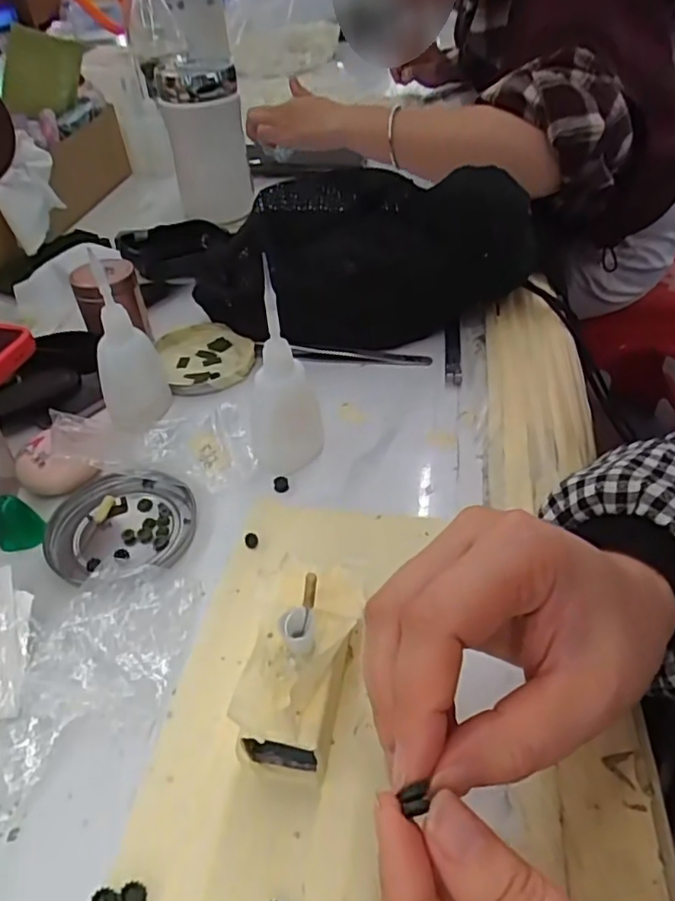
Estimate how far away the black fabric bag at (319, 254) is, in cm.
44.7
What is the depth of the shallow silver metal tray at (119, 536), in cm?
33.6
